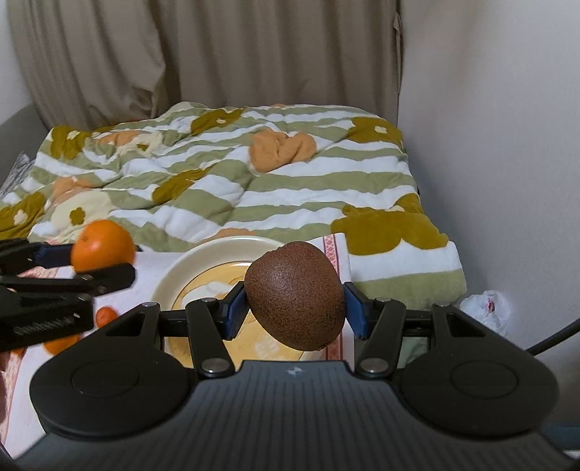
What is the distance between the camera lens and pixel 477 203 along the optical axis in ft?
2.047

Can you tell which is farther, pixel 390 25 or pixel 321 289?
pixel 390 25

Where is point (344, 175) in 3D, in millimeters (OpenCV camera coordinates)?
(144, -135, 757)

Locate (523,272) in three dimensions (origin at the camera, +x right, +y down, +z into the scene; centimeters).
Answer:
(51.3, 11.2, 43.3)

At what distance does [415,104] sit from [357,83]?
0.396 meters

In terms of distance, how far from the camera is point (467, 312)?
1.750 feet

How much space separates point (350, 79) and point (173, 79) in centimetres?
90.9

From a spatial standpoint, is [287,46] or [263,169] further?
[287,46]

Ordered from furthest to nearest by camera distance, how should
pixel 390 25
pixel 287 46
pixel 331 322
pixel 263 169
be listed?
pixel 287 46, pixel 390 25, pixel 263 169, pixel 331 322

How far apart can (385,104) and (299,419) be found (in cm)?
136.3

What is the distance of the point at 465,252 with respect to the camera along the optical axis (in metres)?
0.697

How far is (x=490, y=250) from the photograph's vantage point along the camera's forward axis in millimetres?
571

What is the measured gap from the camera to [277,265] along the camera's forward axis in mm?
129

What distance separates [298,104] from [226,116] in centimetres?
39.7

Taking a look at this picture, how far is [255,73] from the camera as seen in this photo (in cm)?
119.8

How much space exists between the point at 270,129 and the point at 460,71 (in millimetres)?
667

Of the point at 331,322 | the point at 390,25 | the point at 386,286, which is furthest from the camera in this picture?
the point at 390,25

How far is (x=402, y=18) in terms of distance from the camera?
858mm

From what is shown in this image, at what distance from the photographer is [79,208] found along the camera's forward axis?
2.288 feet

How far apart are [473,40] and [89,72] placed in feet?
5.510

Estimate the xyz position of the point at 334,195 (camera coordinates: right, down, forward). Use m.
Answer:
(0.107, -0.073, 0.709)

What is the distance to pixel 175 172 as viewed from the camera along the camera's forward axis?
2.746 ft

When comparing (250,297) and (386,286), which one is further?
(386,286)
